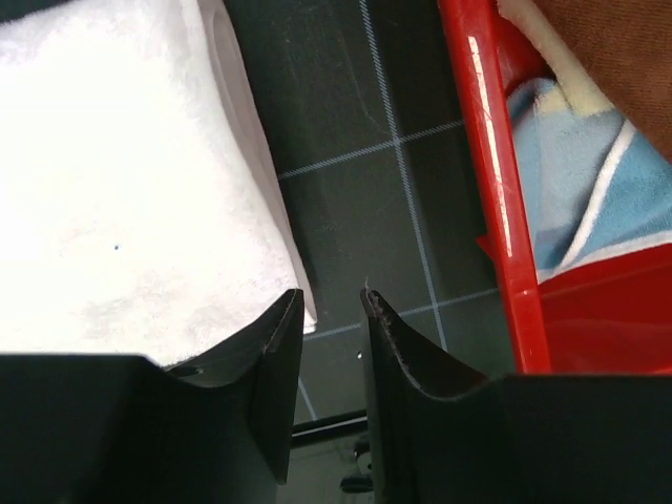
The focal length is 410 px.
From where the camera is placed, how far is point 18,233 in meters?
0.228

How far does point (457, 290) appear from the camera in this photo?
265 mm

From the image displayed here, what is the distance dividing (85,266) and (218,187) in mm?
96

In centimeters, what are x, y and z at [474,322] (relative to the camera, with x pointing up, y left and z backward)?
(-4.8, -9.1, -27.4)

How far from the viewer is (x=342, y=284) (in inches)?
10.39

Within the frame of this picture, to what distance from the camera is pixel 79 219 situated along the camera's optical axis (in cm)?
22.1

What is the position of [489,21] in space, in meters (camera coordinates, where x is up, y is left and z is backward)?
(0.080, -0.053, -0.142)

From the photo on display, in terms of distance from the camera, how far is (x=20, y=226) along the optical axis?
0.741ft

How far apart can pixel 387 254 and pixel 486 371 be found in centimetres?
11.5

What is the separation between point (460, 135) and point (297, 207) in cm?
10.1

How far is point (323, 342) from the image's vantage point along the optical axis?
28.1 centimetres

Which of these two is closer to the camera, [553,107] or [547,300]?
[553,107]

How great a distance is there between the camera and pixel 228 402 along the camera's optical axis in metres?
0.055

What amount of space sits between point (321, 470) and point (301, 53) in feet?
0.968

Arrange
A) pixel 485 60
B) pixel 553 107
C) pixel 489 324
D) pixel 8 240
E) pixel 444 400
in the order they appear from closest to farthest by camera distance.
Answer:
pixel 444 400 < pixel 485 60 < pixel 553 107 < pixel 8 240 < pixel 489 324

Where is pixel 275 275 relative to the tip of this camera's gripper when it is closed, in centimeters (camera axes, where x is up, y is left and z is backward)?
(0.5, 3.0, -6.8)

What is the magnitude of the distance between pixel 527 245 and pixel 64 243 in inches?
9.39

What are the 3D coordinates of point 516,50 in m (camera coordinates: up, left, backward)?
(0.098, -0.087, -0.198)

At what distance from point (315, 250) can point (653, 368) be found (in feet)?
0.621

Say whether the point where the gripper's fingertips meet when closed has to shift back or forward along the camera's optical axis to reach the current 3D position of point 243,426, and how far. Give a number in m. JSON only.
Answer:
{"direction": "back", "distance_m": 0.086}

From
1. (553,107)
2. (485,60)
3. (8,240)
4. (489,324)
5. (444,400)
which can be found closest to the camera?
(444,400)

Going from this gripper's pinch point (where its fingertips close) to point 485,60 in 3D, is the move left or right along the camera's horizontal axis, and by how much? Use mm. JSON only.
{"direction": "right", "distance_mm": 55}

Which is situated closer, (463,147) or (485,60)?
(485,60)

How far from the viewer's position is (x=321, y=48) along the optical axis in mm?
214

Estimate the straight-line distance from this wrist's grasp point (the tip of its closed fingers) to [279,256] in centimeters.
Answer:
7.0

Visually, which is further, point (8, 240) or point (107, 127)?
point (8, 240)

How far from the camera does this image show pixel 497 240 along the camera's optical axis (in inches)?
6.72
